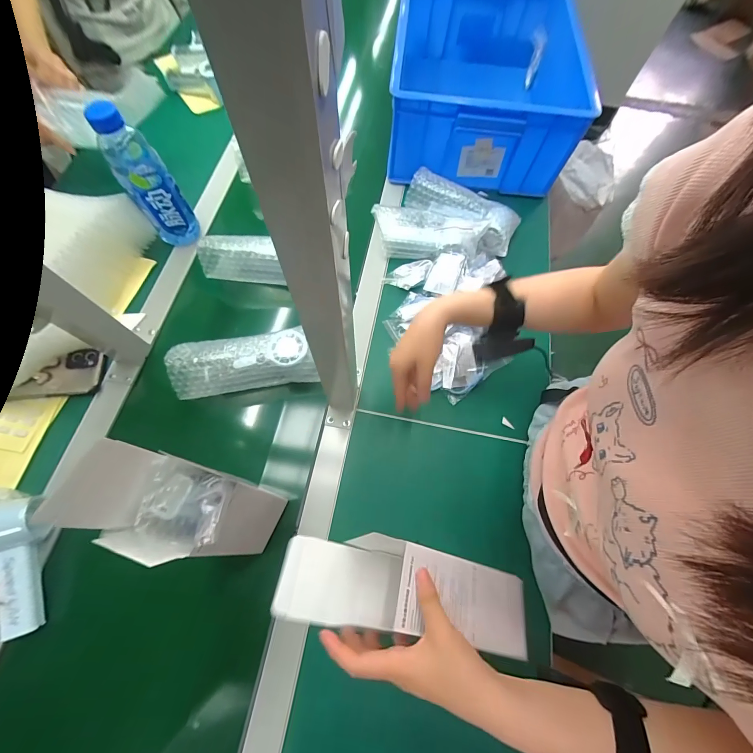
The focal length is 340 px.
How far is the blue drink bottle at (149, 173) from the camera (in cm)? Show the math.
Edge pixels: (95, 100), (189, 246)
True size ≈ 27.1 cm
Apparent size = √((189 - 95)² + (246 - 100)²) = 174 px
Distance = focal length × true size / apparent size = 340 × 27.1 / 174 = 53.0 cm
